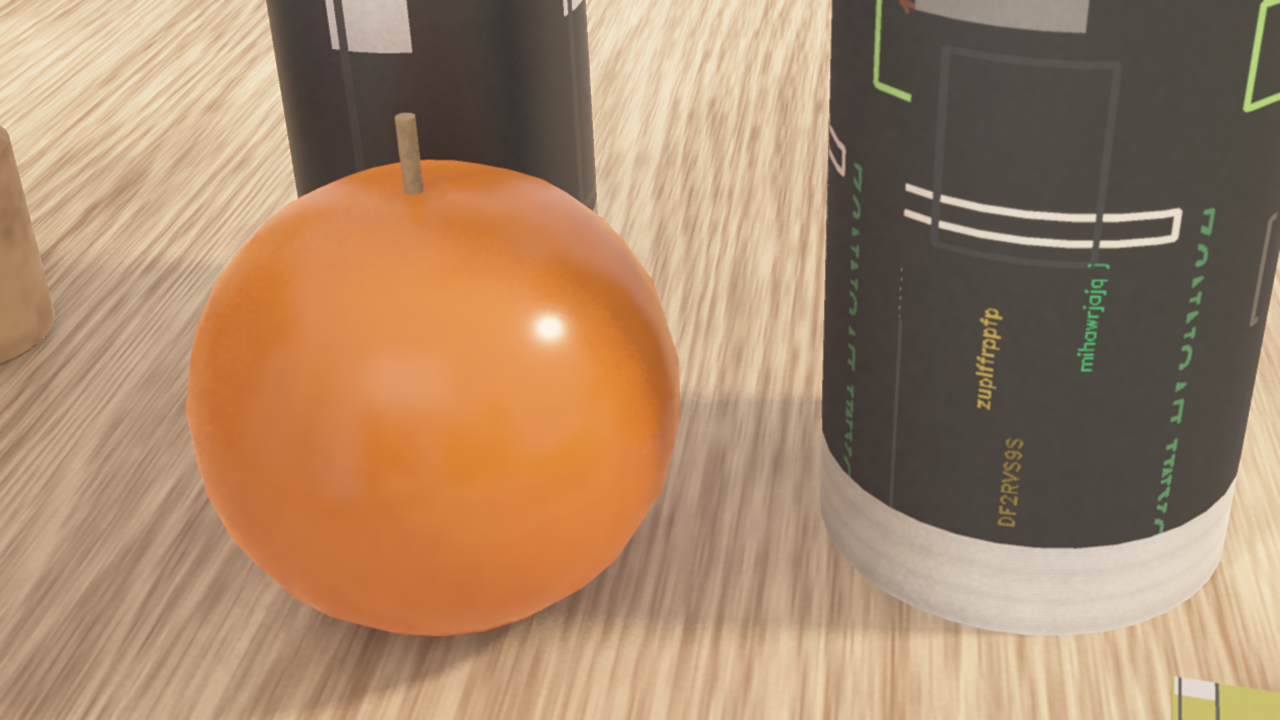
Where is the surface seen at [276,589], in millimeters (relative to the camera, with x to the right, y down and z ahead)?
(-53, 34, 234)

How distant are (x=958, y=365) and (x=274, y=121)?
0.771 feet

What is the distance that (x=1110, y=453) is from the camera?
0.667 ft

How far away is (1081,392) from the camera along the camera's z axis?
0.199m

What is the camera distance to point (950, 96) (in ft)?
0.608

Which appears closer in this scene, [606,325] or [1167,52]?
[1167,52]

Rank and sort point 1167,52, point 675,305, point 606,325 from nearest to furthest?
point 1167,52 → point 606,325 → point 675,305

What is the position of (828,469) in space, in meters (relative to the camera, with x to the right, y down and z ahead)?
(0.028, 0.016, 0.235)

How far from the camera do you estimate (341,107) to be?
24.8cm

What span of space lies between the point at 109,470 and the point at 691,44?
0.711 feet

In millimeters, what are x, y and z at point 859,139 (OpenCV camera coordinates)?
(28, -28, 201)

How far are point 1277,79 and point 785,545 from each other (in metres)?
0.096

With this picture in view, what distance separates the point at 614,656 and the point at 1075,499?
6.5 cm

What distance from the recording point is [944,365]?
0.666 feet

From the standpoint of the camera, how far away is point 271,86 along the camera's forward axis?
0.410 m

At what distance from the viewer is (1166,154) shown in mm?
183

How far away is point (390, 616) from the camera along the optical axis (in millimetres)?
203

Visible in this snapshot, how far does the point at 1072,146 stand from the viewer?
0.182 metres

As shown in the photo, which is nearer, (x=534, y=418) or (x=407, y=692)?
(x=534, y=418)

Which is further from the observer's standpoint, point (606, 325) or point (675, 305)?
point (675, 305)

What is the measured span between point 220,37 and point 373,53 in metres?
0.221

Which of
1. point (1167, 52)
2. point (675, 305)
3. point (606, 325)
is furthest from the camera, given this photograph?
point (675, 305)

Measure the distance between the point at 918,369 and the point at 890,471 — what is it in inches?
0.71
